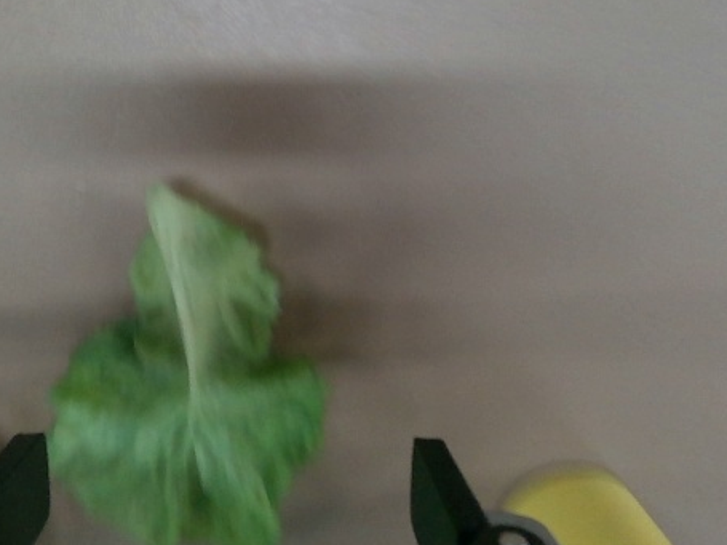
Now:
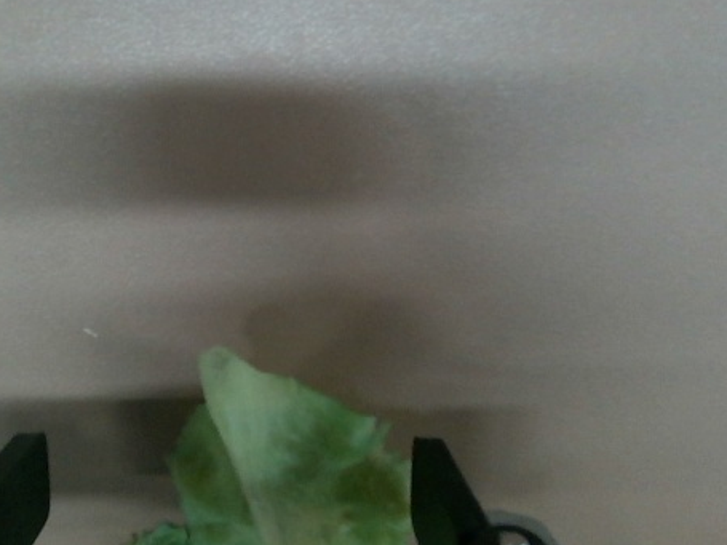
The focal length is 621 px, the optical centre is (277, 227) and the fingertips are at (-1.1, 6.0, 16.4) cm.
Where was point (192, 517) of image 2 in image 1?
[140, 306]
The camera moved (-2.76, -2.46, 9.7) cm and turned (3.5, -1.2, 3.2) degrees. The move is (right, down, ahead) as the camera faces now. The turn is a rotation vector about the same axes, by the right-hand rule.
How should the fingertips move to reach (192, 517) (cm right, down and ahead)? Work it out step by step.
Match in image 1: (140, 306)
Lens distortion: small
Corrected for the turn = (140, 306) rotated by (-3.5, 1.2, -3.2) degrees = (158, 352)
Parallax in y = 352 - 517 = -165 px
Pixels from centre = 352 - 227 = 125 px
Depth = (focal length × move down - pixels from centre × move ahead) / parallax = (621 × (-2.46) - 125 × 9.7) / (-165) = (-1527.66 - 1212.5) / (-165) = -2740.16 / (-165) = 16.6 cm
Right of the camera = (x - centre x) × depth / focal length = (192 - 277) × 16.6 / 621 = -2.3 cm
Down from the camera = (y - centre y) × depth / focal length = (517 - 227) × 16.6 / 621 = 7.8 cm
From the fingertips = (right, down, depth) - fingertips = (-2.3, 7.8, 16.6) - (-1.1, 6.0, 16.4) = (-1.2, 1.8, 0.2) cm
Between the fingers? no
